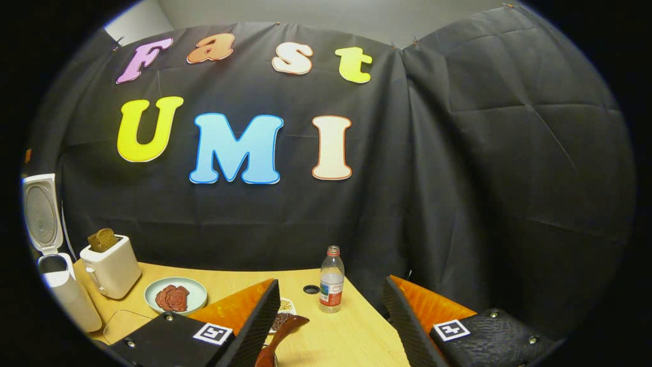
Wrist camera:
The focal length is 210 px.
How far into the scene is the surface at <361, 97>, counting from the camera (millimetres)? The depth is 896 millimetres.
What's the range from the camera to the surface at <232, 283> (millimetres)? Estimated at 567 millimetres.
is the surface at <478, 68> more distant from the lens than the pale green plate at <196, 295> yes
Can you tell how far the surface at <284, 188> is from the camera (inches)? Looks like 31.1 inches.
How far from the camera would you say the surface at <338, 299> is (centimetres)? Around 46.8 centimetres.
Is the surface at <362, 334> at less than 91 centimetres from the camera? yes
